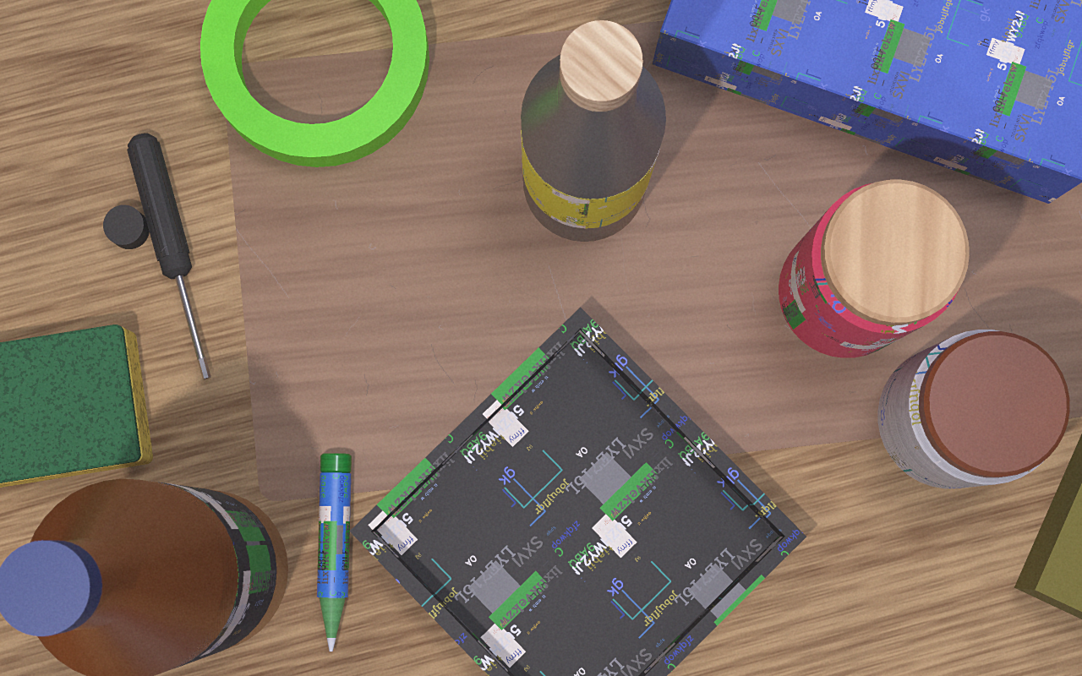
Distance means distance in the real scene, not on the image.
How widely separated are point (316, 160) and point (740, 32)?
0.687ft

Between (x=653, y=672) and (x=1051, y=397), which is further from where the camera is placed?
(x=653, y=672)

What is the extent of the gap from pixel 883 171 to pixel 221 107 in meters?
0.321

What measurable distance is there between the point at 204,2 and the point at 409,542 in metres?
0.283

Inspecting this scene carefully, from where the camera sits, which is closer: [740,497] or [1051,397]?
[1051,397]

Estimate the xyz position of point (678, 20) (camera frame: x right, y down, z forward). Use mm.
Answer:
(63, -145, 853)

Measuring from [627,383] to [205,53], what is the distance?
0.255m

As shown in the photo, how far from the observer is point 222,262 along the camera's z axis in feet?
2.964

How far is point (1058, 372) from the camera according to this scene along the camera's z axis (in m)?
0.797

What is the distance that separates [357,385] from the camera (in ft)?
2.941

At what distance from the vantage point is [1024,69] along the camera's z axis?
0.852 meters

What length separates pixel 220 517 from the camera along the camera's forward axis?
74.5 centimetres

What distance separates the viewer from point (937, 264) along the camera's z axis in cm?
76.7

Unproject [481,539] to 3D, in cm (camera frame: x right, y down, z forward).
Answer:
(-2.8, 9.6, 88.6)

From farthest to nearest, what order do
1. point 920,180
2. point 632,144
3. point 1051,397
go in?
point 920,180, point 1051,397, point 632,144

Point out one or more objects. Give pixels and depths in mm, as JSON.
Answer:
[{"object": "marker", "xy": [334, 539], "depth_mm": 874}]

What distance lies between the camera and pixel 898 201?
2.526 ft

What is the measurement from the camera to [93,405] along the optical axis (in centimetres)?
86.2
